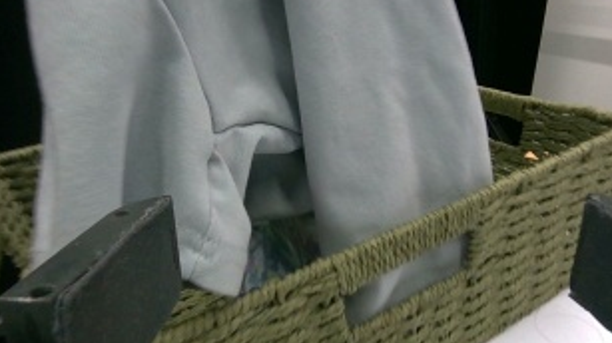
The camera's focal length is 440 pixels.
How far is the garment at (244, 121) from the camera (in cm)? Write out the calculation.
Actual size: about 18.9 cm
Edge pixels: (42, 121), (485, 121)
Size in the image = 485 - 42 = 443 px
Depth = focal length * actual size / size in the image = 440 * 18.9 / 443 = 18.8 cm
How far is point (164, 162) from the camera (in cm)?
16.6
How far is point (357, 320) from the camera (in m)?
0.211
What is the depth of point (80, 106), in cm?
15.0
